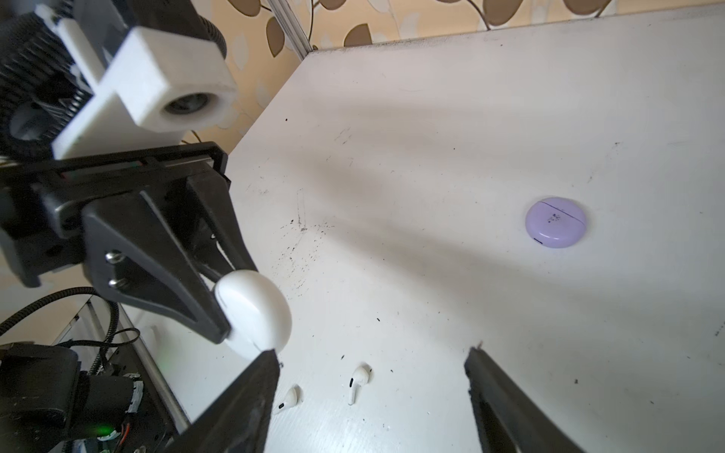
<question>teleop check: sideways distance from claw to the lilac case at (x=555, y=222)? Round it.</question>
<answer>right by 18 cm</answer>
<question>Would a 7 cm advance of the TCP along its approach vector fall short of the lilac case at (x=555, y=222)?</question>
<answer>yes</answer>
